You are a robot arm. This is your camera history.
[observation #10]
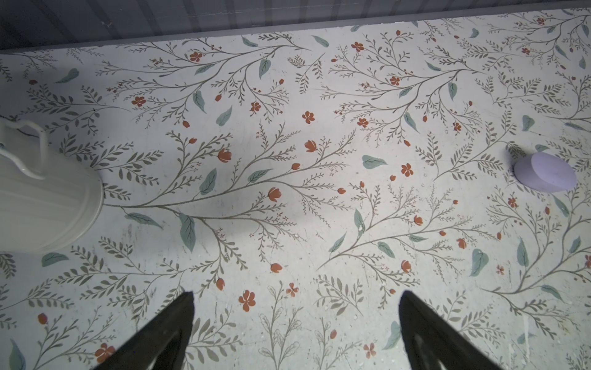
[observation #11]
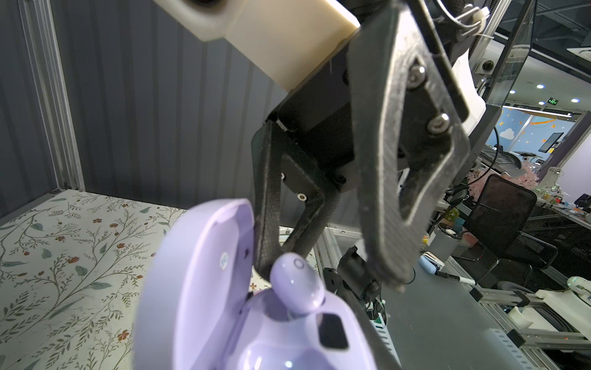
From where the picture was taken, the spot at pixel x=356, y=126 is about 64 millimeters away.
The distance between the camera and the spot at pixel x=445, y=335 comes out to 498 millimeters.
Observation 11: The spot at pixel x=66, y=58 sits 490 millimeters from the camera.
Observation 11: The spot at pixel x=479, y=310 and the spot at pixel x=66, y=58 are 1250 millimeters apart.
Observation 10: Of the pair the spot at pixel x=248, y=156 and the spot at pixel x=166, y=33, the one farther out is the spot at pixel x=166, y=33.
